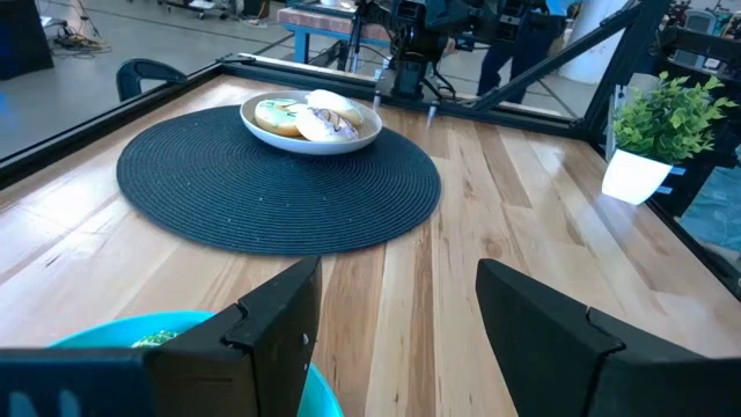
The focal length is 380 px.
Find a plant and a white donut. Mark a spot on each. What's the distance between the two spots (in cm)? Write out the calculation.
Plant: at (662, 123), depth ~ 47.2 cm
White donut: at (322, 126), depth ~ 46.4 cm
Difference across the image ~ 43.2 cm
Depth difference = 47.2 - 46.4 = 0.8 cm
Total distance = sqrt(difference across the image**2 + depth difference**2) = sqrt(43.2**2 + 0.8**2) = 43.2 cm
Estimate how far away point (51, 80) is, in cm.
274.8
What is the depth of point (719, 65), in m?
0.741
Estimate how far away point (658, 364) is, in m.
0.050
